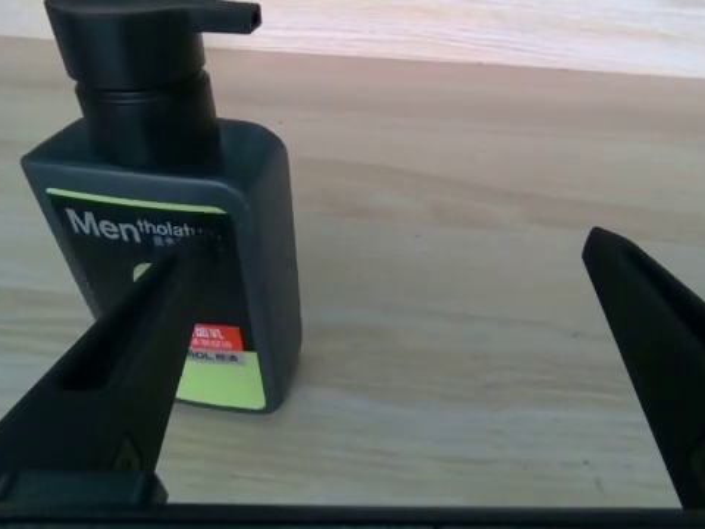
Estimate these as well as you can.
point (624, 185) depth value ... 31.6 cm
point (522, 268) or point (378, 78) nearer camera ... Point (522, 268)
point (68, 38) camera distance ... 11.0 cm
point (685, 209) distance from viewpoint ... 29.7 cm
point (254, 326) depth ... 15.3 cm
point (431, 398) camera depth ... 19.2 cm
